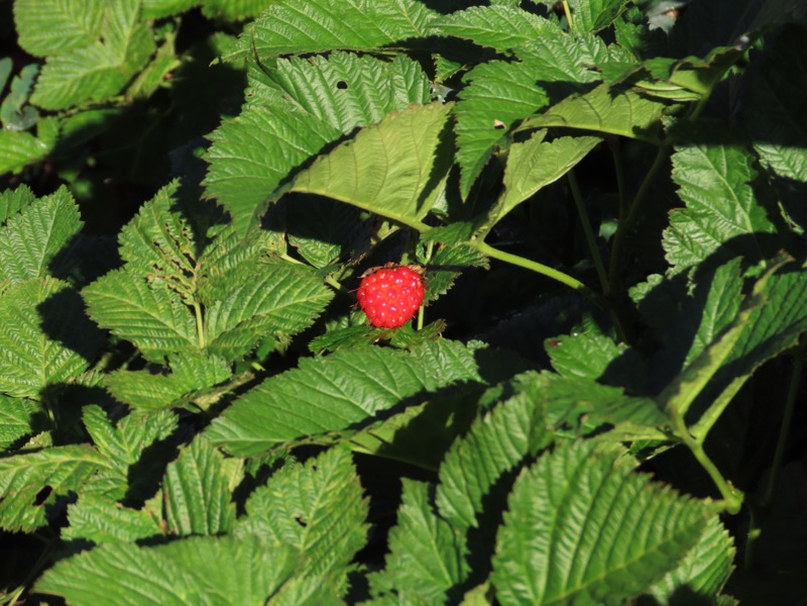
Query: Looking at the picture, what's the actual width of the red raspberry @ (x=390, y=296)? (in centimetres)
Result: 1.8
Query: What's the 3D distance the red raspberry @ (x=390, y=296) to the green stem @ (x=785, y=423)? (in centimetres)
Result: 10.7
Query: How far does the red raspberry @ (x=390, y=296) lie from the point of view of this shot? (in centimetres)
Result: 43.0
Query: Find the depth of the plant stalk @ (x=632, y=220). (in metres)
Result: 0.429
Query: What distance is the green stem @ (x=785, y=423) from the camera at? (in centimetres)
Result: 39.8
